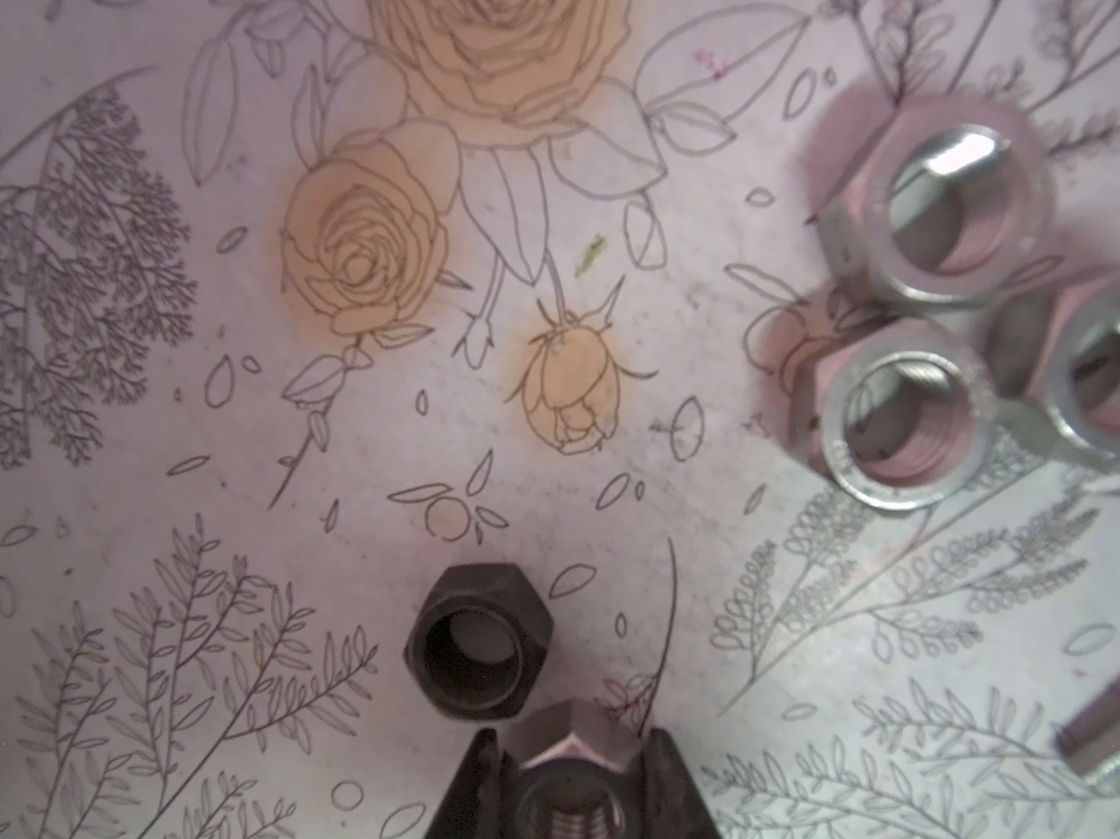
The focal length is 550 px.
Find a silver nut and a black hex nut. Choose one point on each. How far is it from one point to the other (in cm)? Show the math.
Silver nut: pixel (572, 759), depth ≈ 7.9 cm
Black hex nut: pixel (475, 654), depth ≈ 9.0 cm
Difference in the image plane ≈ 1.9 cm
Depth difference = 9.0 - 7.9 = 1.1 cm
Straight-line distance = √(difference in the image plane² + depth difference²) = √(1.9² + 1.1²) = 2.2 cm
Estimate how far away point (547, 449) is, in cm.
8.6
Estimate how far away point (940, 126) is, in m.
0.07
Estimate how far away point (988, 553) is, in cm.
8.4
